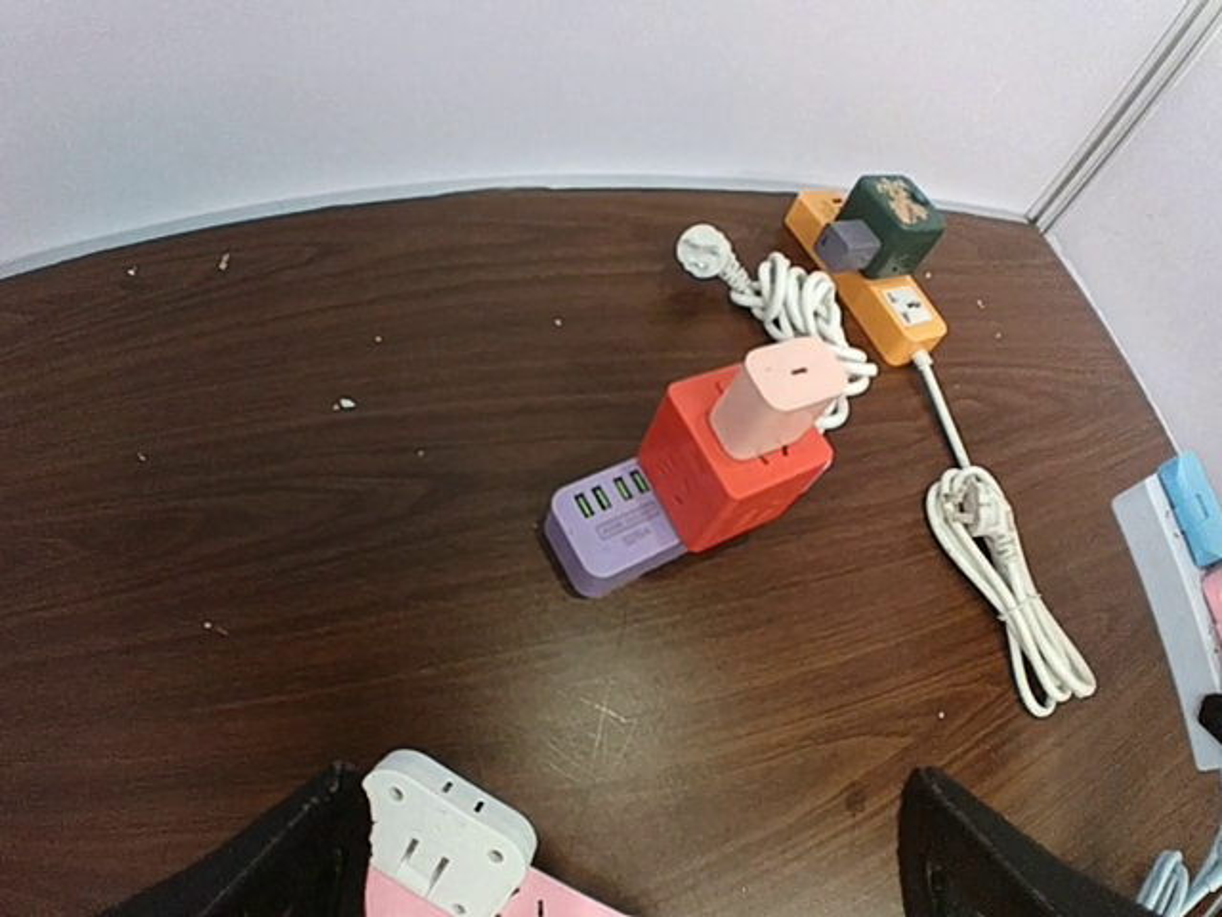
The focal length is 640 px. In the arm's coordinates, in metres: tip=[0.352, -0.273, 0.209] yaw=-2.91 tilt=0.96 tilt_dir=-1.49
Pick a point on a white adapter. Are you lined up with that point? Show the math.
White adapter: pixel (445, 837)
Where the gripper would land if lowered straight down: (539, 806)
Offset right in the picture: about -0.038 m
Offset up in the picture: about -0.014 m
Picture right, in the arm's axes = (cos(yaw), sin(yaw)) = (cos(-2.91), sin(-2.91)) = (-0.973, -0.230)
Picture up, in the arm's axes = (-sin(yaw), cos(yaw)) = (0.230, -0.973)
Move = offset right * picture right + offset up * picture up = -0.038 * (-0.973, -0.230) + (-0.014) * (0.230, -0.973) = (0.034, 0.022) m
New position = tip + move = (0.352, -0.273) + (0.034, 0.022) = (0.386, -0.251) m
Length of the move = sqrt(0.034^2 + 0.022^2) = 0.040 m
Lined up (within 0.02 m)? 0.040 >= 0.02, so no
